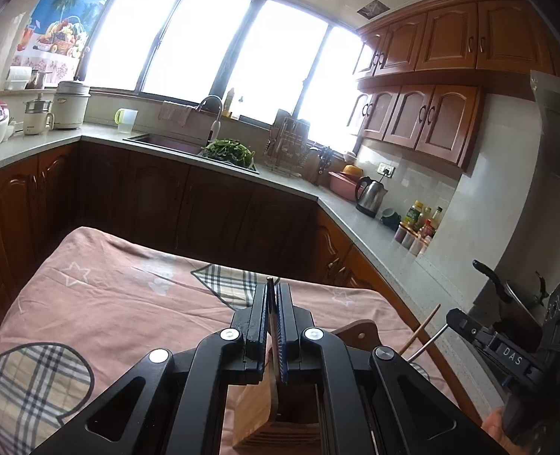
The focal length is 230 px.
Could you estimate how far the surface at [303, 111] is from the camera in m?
1.77 m
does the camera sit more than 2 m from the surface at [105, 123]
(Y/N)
N
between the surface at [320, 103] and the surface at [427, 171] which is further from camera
the surface at [320, 103]
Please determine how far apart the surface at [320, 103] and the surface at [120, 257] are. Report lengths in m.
1.91 m
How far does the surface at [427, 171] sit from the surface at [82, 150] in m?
2.01 m
